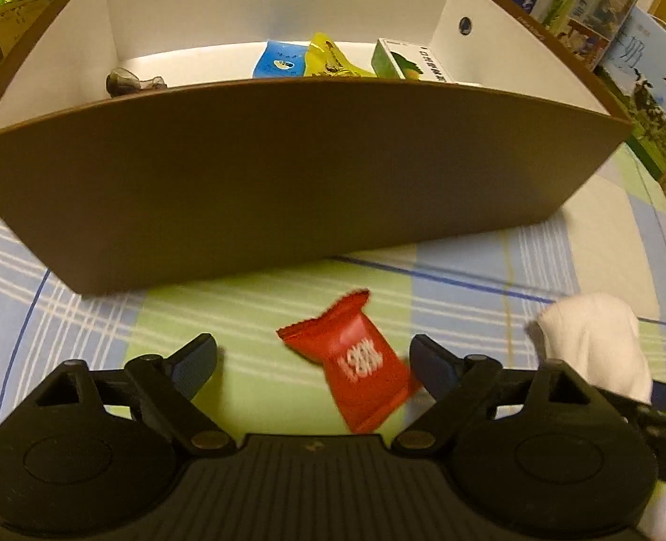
Of the brown open cardboard box at pixel (276, 190) and the red foil candy packet at pixel (353, 362), the camera is farther from the red foil candy packet.
For the point at (113, 112) versus the checked cloth-covered counter at pixel (87, 327), the deeper object is the checked cloth-covered counter at pixel (87, 327).
The photo places the point at (280, 239) at a depth of 0.164 m.
As the crow flies, the brown open cardboard box at pixel (276, 190) to the red foil candy packet at pixel (353, 362) is 0.082 m.
Measured from the camera, the closer of the point at (195, 308) and the point at (574, 381) is the point at (574, 381).
The Euclidean distance from the checked cloth-covered counter at pixel (87, 327) to the point at (158, 295) measures 0.046 m.
